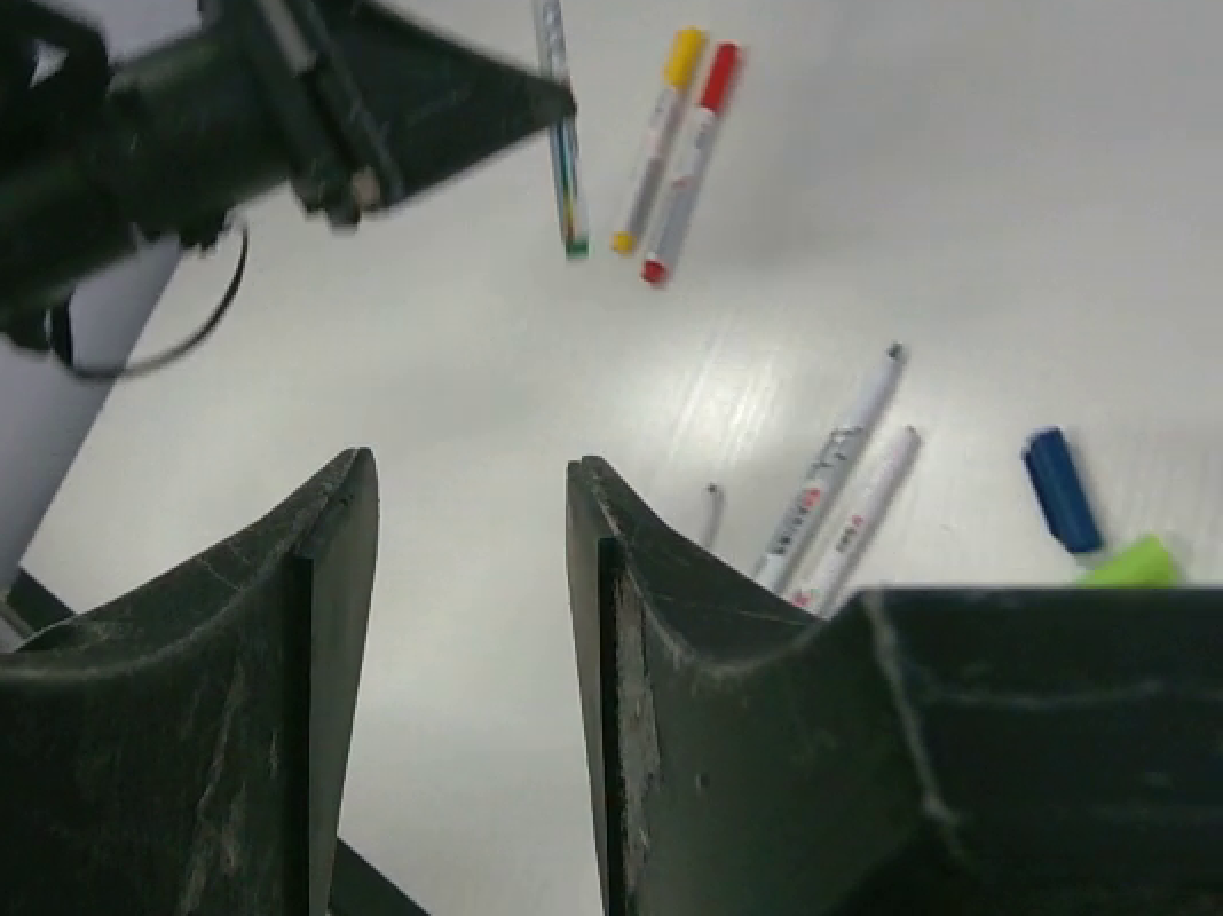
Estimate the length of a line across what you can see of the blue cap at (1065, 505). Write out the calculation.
Actual size: about 4.1 cm
Edge pixels: (1039, 434), (1082, 552)
Size in the image = sqrt((1082 - 1039)^2 + (552 - 434)^2) = 126 px
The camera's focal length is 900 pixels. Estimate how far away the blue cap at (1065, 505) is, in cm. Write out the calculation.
Depth = focal length * actual size / size in the image = 900 * 4.1 / 126 = 29.3 cm
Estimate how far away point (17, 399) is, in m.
0.742
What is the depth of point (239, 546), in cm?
10.2
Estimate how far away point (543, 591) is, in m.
0.409
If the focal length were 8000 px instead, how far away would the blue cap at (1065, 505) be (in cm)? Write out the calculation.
Depth = focal length * actual size / size in the image = 8000 * 4.1 / 126 = 260.3 cm
